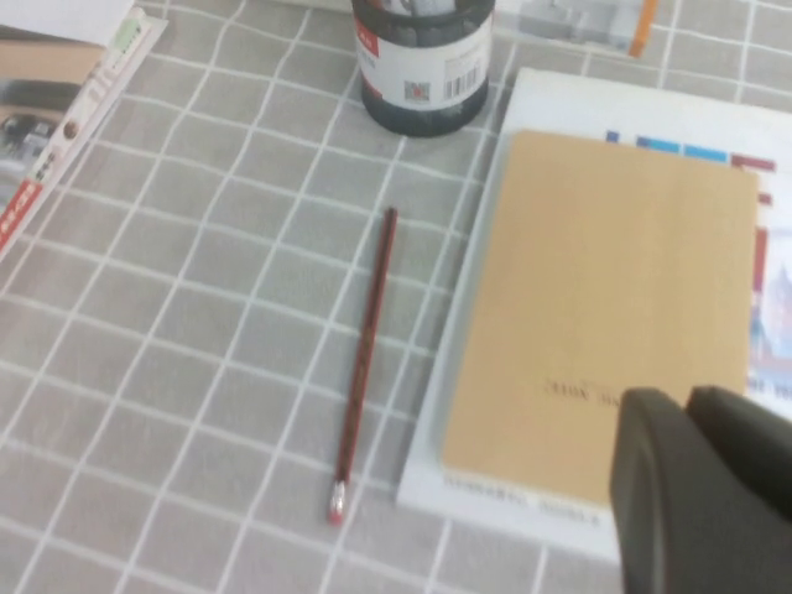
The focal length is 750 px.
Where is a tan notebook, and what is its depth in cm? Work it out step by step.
Position in the image: (614, 287)
Endpoints: (478, 293), (747, 353)
Apparent size = sqrt((747 - 478)^2 + (353 - 293)^2) = 276 px
Real size: about 14.1 cm
Depth = focal length * real size / apparent size = 750 * 14.1 / 276 = 38.3 cm
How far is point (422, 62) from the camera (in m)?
0.424
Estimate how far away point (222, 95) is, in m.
0.508
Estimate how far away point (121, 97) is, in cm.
51.3
